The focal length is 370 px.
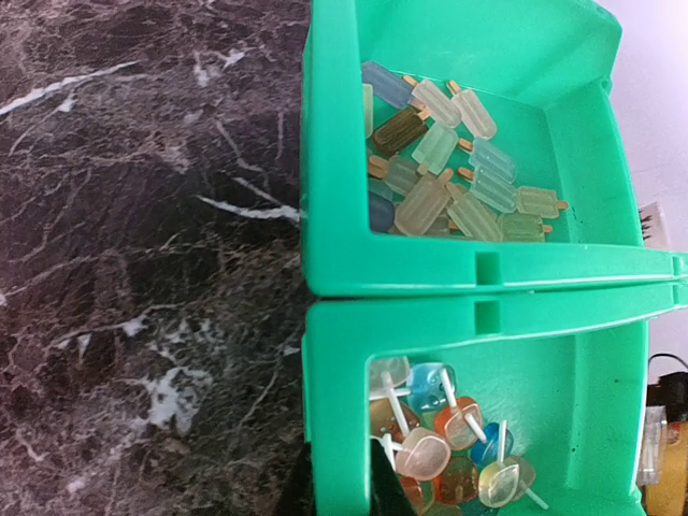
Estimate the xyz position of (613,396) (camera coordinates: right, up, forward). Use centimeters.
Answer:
(13.7, -6.7, 13.7)

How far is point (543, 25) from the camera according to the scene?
12.1 cm

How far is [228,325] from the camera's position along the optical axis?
0.161 metres

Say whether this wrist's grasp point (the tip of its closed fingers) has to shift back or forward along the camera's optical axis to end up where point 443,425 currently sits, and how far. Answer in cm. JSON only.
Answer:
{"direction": "forward", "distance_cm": 4.3}

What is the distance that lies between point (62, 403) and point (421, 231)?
16.1cm

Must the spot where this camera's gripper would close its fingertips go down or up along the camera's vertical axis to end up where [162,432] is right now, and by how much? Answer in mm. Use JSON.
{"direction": "down", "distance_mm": 19}

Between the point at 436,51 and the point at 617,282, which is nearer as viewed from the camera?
the point at 617,282

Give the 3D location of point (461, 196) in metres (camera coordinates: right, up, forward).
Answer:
(0.054, 0.027, 0.150)

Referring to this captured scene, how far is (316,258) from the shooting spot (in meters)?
0.062

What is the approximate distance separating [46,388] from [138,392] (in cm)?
4.0

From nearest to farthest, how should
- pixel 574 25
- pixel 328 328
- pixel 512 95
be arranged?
1. pixel 328 328
2. pixel 574 25
3. pixel 512 95

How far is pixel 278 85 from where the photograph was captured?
0.699 feet

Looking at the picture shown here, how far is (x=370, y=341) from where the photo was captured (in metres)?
0.063

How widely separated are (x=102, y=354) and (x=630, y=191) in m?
0.248

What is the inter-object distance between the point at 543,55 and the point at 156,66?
20.1 cm

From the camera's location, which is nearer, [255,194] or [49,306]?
[49,306]

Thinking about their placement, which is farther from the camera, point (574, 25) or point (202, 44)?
point (202, 44)

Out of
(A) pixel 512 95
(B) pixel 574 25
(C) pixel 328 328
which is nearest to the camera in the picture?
(C) pixel 328 328

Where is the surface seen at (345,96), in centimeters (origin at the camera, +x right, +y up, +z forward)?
(0.2, 3.3, 6.9)

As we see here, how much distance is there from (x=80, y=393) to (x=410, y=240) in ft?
0.453

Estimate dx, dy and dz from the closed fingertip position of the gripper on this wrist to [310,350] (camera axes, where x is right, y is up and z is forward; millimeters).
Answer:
(-7, 38, -31)

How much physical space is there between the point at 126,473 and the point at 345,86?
15.9 centimetres

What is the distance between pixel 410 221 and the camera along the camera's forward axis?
0.142 meters

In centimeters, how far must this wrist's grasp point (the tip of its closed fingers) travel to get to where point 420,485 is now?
6.0

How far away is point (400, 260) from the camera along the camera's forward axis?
0.065 m

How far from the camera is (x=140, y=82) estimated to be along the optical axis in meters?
0.160

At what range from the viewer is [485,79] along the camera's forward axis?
0.531 feet
